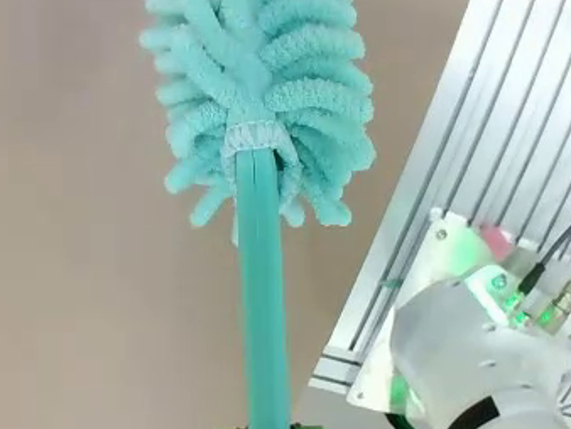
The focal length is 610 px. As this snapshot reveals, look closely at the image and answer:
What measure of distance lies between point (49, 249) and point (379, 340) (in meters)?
0.365

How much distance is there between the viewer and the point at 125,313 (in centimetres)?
46.3

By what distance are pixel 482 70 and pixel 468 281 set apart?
209 mm

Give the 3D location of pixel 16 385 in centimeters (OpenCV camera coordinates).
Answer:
(-23.6, 14.7, 48.6)

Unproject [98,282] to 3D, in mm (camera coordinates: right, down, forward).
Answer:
(-142, 51, 451)

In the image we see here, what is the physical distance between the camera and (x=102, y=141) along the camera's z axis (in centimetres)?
40.9

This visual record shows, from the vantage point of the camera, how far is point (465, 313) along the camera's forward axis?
57.0cm

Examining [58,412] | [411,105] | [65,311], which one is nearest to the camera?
[411,105]

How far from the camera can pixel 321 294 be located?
46.6 cm

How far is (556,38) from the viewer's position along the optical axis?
537mm

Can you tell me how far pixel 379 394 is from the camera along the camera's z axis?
2.194 feet

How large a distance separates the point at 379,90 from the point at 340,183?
0.876 feet

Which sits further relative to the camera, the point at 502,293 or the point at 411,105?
the point at 502,293

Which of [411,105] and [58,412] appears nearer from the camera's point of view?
[411,105]

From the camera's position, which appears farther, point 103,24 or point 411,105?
point 411,105

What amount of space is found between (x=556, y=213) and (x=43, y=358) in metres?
0.519

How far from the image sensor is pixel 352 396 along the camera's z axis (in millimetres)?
671

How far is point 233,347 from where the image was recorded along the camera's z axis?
48.1 cm

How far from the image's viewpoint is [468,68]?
54.5 cm

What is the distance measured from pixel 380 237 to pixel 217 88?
1.565ft

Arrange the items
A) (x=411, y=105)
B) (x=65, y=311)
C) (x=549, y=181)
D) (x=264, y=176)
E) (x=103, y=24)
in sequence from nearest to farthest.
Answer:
(x=264, y=176) → (x=103, y=24) → (x=411, y=105) → (x=65, y=311) → (x=549, y=181)

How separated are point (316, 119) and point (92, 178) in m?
0.308

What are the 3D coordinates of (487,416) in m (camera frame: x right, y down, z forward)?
(0.164, 0.156, 0.454)
